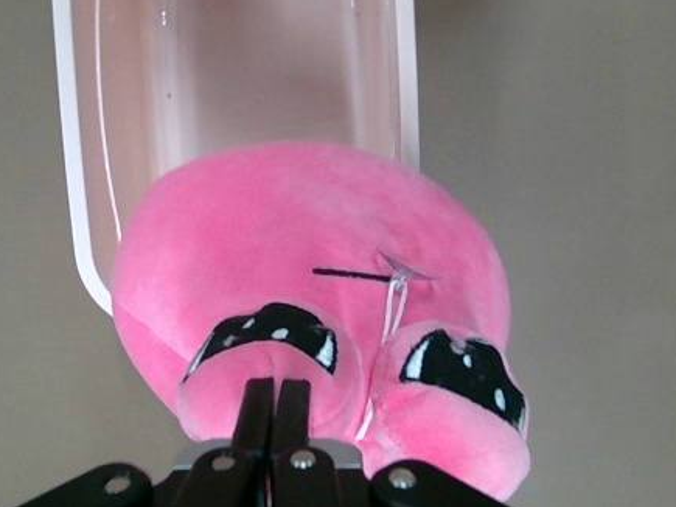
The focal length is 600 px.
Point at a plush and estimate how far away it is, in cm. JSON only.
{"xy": [322, 265], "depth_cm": 20.5}
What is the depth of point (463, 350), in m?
0.18
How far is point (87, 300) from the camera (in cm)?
55.8
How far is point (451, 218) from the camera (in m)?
0.22
